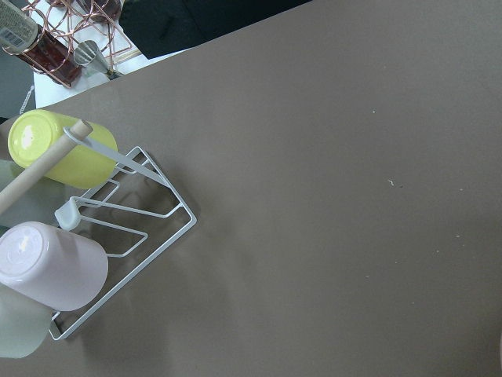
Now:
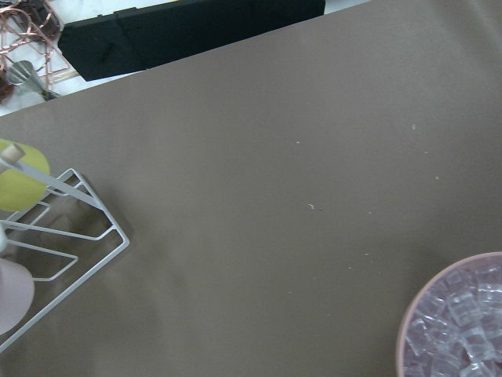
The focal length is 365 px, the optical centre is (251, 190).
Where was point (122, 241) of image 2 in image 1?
[190, 219]
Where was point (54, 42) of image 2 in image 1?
[116, 21]
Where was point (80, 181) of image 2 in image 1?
[147, 158]
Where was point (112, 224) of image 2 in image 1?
[179, 201]
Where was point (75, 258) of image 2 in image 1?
[145, 235]
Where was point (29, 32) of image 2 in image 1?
[92, 12]
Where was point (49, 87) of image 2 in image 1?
[114, 67]
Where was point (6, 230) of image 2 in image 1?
[80, 207]
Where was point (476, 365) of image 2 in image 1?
out of view
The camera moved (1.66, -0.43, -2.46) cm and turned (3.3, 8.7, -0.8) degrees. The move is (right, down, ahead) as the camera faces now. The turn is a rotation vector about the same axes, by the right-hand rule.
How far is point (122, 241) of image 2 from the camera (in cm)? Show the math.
In image 1: (190, 219)
Lens distortion: small
With the camera's turn undone = (190, 219) rotated by (-3.3, -8.7, 0.8) degrees = (130, 241)
Disparity in x = 130 - 122 = 8 px, too small to triangulate
Estimated depth ≈ 45.4 cm
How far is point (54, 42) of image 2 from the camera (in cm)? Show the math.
In image 1: (116, 21)
Lens distortion: small
With the camera's turn undone = (116, 21) rotated by (-3.3, -8.7, 0.8) degrees = (56, 33)
Disparity in y = 33 - 42 = -9 px, too small to triangulate
Estimated depth ≈ 65.0 cm
